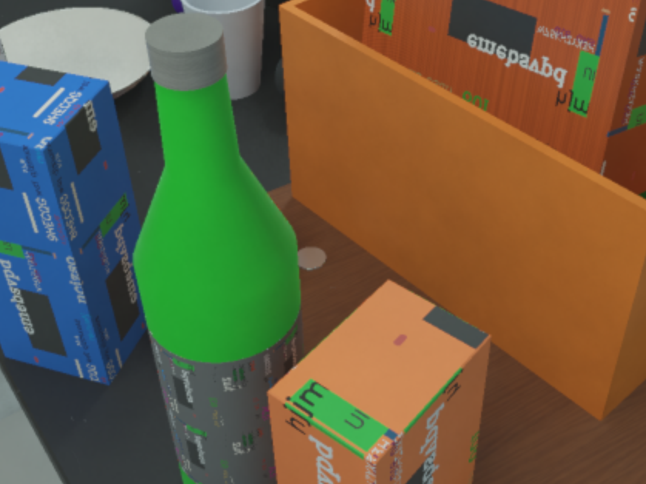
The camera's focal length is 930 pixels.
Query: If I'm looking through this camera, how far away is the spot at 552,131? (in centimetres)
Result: 54.8 centimetres
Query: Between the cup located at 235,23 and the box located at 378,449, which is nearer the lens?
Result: the box
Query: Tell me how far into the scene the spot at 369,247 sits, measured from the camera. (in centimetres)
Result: 69.4 centimetres
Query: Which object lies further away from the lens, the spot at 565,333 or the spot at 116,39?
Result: the spot at 116,39
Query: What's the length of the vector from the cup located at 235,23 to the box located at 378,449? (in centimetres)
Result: 50.1 centimetres
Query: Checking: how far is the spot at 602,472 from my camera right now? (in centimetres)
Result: 55.2 centimetres
